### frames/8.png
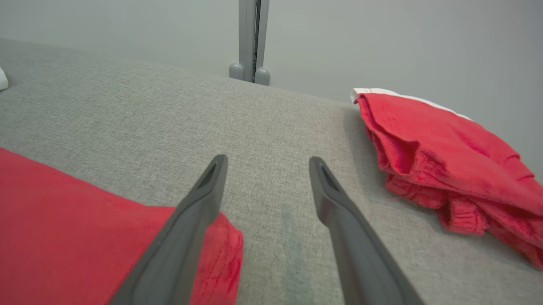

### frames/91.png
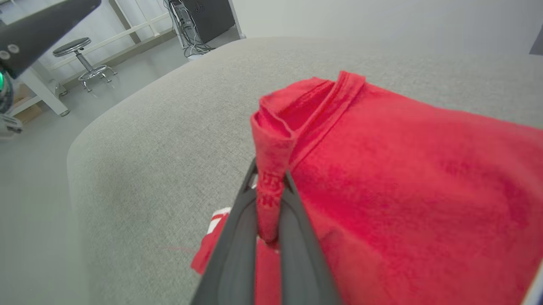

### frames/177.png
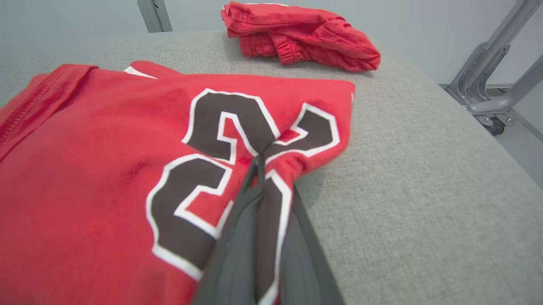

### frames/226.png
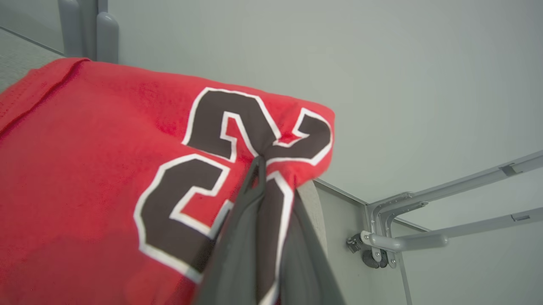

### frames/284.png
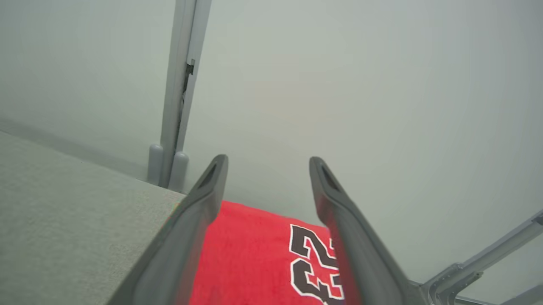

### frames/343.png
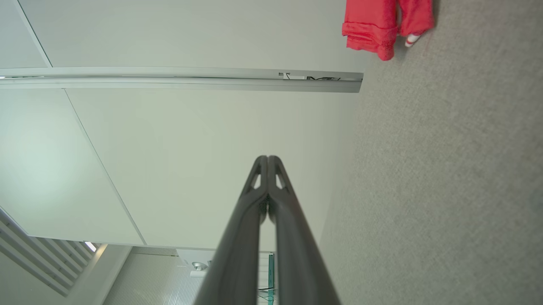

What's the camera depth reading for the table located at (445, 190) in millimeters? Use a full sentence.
The z-distance from the camera to the table located at (445, 190) is 166 millimeters.
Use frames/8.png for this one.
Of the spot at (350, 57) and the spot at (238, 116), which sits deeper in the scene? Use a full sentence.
Between the spot at (350, 57) and the spot at (238, 116), the more distant from the lens is the spot at (350, 57).
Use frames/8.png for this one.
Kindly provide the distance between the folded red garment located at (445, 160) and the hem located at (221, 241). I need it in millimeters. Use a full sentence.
The actual distance between the folded red garment located at (445, 160) and the hem located at (221, 241) is close to 139 millimeters.
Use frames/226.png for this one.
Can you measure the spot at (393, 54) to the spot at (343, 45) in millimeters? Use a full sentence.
Going straight from the spot at (393, 54) to the spot at (343, 45) covers 103 millimeters.
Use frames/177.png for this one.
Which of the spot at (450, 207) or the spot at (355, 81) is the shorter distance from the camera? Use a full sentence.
Of the spot at (450, 207) and the spot at (355, 81), the lower depth value goes to the spot at (450, 207).
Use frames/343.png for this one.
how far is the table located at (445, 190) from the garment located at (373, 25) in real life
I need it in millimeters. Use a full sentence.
The actual distance between the garment located at (373, 25) and the table located at (445, 190) is close to 188 millimeters.
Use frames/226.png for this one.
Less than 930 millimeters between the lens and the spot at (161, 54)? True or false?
true
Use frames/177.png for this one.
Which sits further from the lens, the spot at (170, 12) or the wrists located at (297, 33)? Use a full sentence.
Of the wrists located at (297, 33) and the spot at (170, 12), the more remote from the camera is the spot at (170, 12).
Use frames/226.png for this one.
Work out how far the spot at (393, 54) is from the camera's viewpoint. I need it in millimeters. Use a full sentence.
The camera is separated from the spot at (393, 54) by 411 millimeters.
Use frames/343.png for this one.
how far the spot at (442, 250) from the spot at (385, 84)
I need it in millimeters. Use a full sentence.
The distance of the spot at (442, 250) from the spot at (385, 84) is about 203 millimeters.
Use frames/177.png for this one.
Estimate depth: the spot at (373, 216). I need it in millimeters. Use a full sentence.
Judging by eye, the spot at (373, 216) is 122 millimeters from the camera.
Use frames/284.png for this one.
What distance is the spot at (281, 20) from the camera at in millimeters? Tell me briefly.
The depth at the spot at (281, 20) is 419 millimeters.
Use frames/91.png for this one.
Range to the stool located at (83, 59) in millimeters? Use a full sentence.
The distance from the camera to the stool located at (83, 59) is 2057 millimeters.
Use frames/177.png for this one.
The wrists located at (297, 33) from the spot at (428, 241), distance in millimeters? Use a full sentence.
The distance from the wrists located at (297, 33) to the spot at (428, 241) is 195 millimeters.
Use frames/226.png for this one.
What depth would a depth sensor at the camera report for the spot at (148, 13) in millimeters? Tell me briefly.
The depth of the spot at (148, 13) is 377 millimeters.
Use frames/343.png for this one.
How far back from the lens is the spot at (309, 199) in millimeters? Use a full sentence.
The distance from the camera to the spot at (309, 199) comes out to 973 millimeters.
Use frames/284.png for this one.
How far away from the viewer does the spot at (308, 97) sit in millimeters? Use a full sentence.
The spot at (308, 97) has a depth from the camera of 494 millimeters.
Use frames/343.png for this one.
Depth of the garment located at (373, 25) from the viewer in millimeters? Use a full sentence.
Relative to the camera, the garment located at (373, 25) sits at a depth of 232 millimeters.
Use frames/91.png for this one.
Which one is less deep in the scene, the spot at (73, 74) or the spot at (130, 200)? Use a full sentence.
Comparing the spot at (73, 74) with the spot at (130, 200), the nearer to the camera is the spot at (130, 200).
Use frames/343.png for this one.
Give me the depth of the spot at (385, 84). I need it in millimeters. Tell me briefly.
The spot at (385, 84) sits 275 millimeters from the camera.
